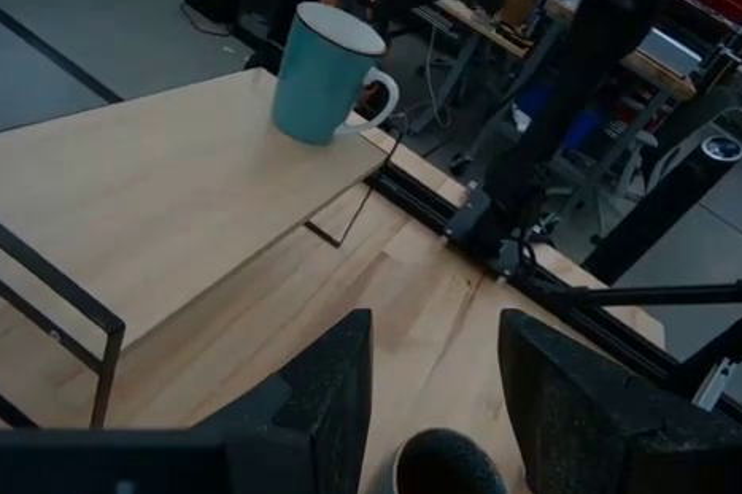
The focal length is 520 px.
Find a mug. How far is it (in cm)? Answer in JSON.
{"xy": [336, 50], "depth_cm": 47.0}
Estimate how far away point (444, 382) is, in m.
0.599
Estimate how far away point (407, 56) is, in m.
3.612
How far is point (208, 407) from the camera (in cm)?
45.4
